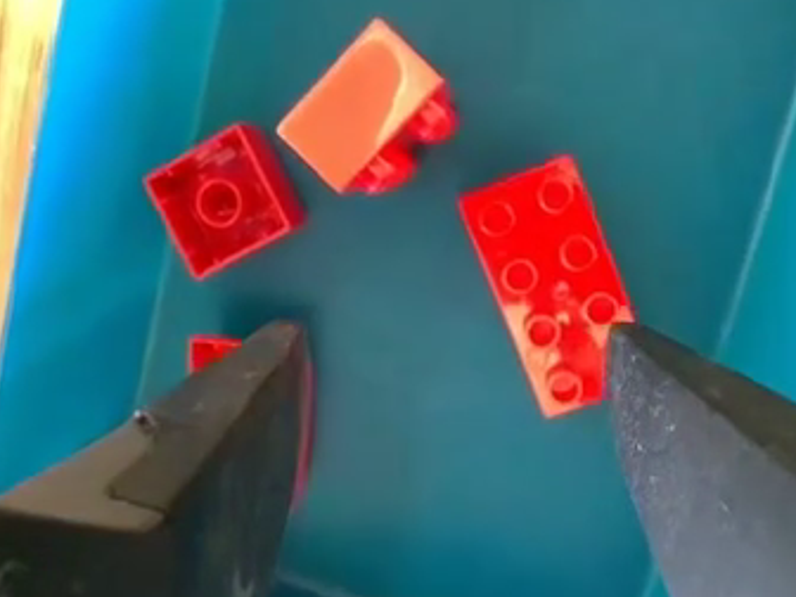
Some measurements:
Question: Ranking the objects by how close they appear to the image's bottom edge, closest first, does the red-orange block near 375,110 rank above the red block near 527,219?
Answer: no

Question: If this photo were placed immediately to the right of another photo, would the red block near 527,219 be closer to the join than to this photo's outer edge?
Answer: no

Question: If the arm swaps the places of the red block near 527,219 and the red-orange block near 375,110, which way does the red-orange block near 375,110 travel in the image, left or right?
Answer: right

